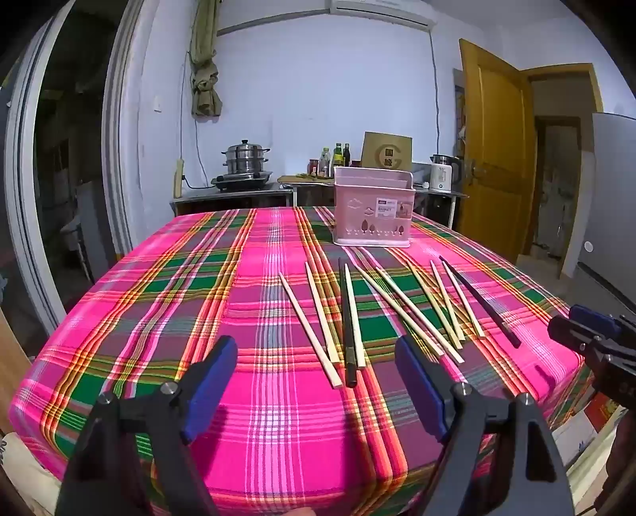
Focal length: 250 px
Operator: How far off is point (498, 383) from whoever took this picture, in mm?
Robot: 149
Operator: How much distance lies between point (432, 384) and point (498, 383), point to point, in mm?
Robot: 147
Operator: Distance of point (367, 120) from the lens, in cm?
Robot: 150.2
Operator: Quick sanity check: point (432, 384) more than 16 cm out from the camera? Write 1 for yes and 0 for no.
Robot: 0
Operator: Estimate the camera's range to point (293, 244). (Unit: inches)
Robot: 17.3
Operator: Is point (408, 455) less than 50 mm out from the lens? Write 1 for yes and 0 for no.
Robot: 0
